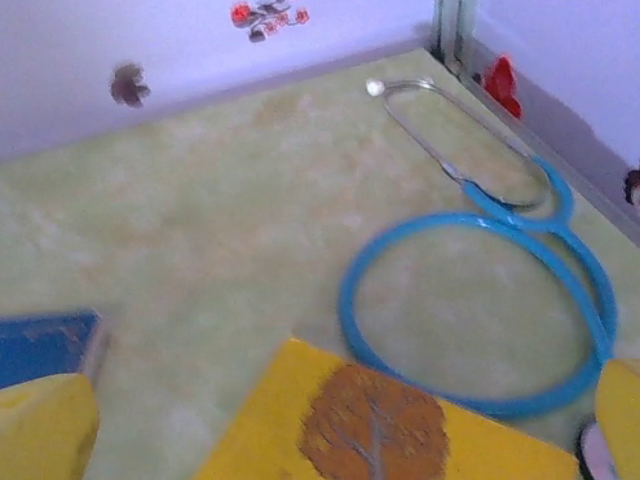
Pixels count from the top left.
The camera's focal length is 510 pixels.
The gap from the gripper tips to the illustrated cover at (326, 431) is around 15.4 cm.
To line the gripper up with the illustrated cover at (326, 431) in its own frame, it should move 0.6 cm left and 12.2 cm down.
